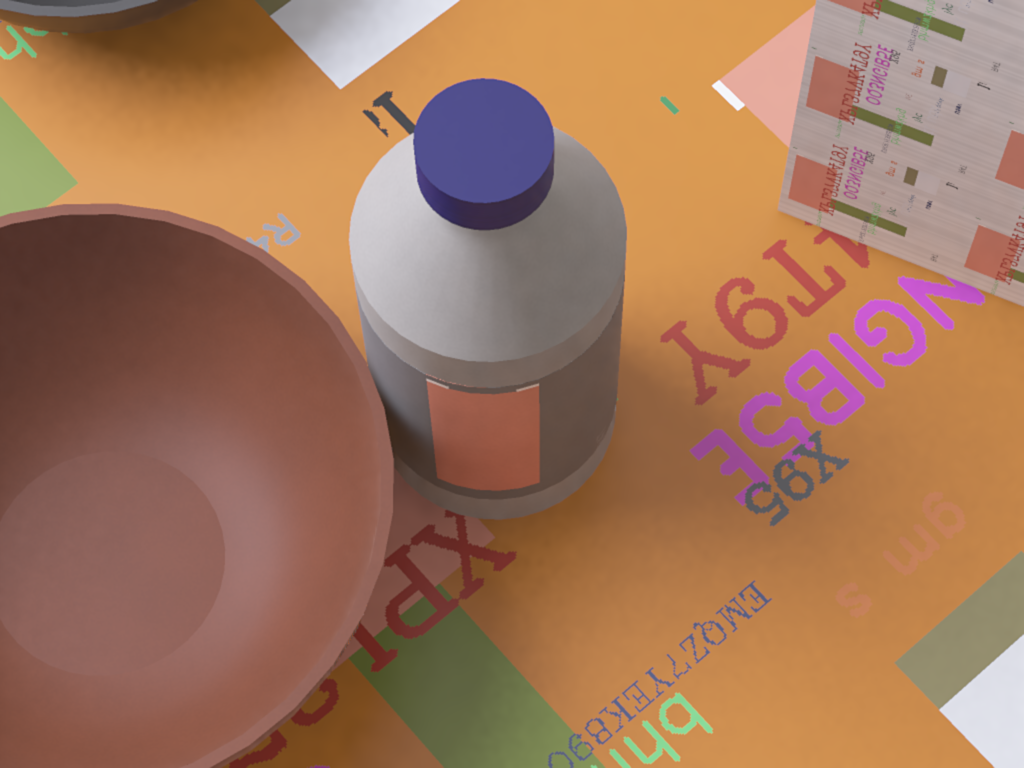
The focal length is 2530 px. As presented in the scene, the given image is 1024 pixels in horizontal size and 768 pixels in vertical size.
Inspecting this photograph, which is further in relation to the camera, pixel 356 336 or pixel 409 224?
pixel 356 336

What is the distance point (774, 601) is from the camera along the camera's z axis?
65.1 cm

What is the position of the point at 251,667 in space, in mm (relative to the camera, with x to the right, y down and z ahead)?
(-65, 71, 633)

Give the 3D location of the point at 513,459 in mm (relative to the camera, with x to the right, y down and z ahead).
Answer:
(0, 19, 622)

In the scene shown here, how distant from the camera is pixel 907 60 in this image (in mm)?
600

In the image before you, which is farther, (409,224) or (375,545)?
(375,545)

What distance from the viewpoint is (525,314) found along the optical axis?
56.0 cm

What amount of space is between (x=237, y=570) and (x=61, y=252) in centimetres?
9.3

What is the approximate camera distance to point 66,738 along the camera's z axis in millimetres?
627

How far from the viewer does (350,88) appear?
2.334 feet

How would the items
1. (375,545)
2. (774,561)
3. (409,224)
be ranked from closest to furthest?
(409,224) → (375,545) → (774,561)

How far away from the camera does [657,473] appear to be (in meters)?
0.665

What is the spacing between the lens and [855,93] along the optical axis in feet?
2.045

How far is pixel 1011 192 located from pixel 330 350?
17.4 centimetres

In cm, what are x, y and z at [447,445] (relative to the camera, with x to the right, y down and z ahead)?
(-1.6, 1.5, 61.8)

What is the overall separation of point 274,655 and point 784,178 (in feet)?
0.609

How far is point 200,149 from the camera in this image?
0.704 metres

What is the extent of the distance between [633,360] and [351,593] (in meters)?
0.111

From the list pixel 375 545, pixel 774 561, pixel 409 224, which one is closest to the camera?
pixel 409 224

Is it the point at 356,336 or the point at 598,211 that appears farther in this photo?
the point at 356,336

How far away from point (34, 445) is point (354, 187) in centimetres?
11.3

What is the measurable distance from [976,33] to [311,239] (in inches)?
7.95

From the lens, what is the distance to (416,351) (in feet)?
1.876
